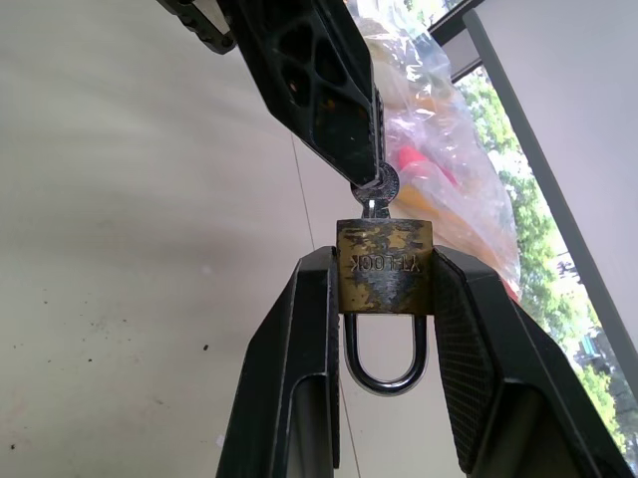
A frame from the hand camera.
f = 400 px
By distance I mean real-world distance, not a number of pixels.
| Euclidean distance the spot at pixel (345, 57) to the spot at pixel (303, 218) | 251mm |
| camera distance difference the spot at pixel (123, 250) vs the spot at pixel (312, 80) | 119mm |
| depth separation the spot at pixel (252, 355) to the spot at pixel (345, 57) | 25mm |
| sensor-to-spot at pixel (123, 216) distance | 220mm |
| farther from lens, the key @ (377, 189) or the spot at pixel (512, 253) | The spot at pixel (512, 253) |
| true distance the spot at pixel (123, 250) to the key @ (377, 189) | 161mm |
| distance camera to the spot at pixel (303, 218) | 340mm |
